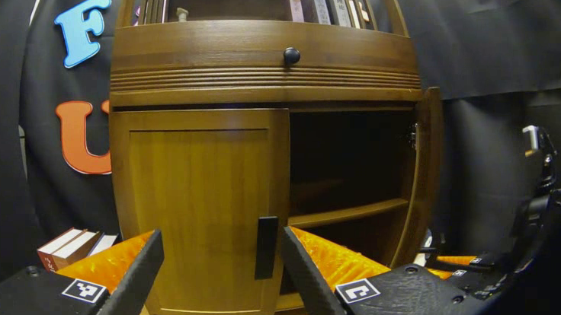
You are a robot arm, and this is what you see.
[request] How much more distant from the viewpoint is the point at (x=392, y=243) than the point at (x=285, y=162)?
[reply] 12.2 centimeters
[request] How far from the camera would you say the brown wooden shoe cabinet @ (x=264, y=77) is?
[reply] 33.0 centimeters
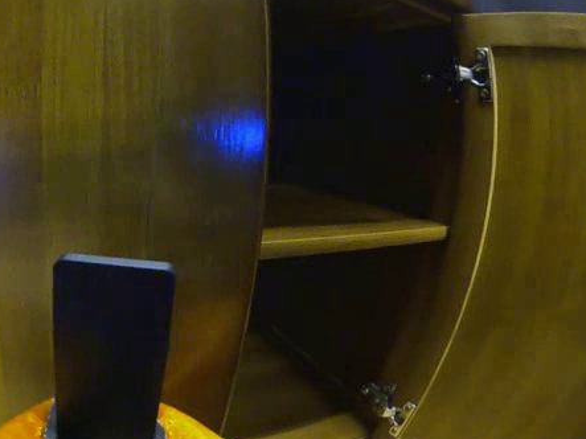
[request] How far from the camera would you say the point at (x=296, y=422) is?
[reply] 44.4 centimeters
